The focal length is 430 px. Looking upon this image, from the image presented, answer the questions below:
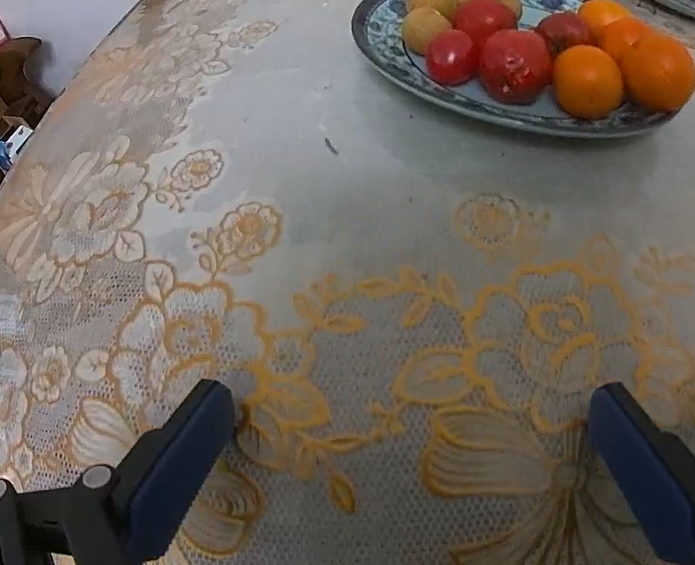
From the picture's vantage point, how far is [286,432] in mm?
115

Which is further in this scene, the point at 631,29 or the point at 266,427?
the point at 631,29

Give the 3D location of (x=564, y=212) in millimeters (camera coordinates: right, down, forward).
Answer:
(78, -25, 139)

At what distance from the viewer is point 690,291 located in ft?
0.380

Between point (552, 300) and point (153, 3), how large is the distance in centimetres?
39.9

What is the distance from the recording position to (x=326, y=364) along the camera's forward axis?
123 mm

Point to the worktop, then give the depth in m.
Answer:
(303,150), 0.168 m

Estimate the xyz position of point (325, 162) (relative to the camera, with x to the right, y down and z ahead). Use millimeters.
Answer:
(-9, -47, 163)

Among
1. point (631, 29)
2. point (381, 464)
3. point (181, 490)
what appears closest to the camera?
point (181, 490)

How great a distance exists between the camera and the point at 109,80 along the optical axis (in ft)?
0.758

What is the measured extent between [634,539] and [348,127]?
0.597ft

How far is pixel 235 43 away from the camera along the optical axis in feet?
0.739

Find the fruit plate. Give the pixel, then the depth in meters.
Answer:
(383, 65), 0.162 meters

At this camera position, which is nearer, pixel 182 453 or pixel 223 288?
pixel 182 453

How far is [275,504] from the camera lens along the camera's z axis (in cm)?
10.5

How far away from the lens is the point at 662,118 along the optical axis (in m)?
0.132

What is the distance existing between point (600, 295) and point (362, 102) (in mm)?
129

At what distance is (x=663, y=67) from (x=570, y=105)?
0.044 meters

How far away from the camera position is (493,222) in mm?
140
